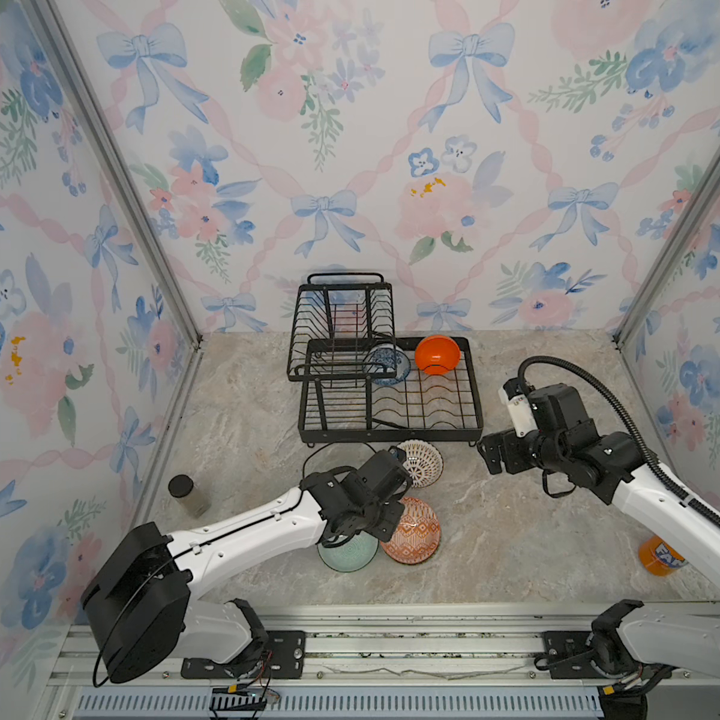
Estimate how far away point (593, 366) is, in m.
1.17
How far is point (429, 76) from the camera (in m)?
0.80
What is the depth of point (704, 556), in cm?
46.3
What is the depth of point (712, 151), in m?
0.88
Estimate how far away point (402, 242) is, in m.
1.05
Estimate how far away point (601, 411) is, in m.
1.08
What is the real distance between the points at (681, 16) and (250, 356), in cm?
109.0
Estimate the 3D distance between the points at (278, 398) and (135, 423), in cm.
31.6
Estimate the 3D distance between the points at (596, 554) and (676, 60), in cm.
90.1
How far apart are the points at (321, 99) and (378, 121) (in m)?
0.11
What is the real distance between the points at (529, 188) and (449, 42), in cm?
32.1
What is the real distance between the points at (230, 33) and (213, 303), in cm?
60.5
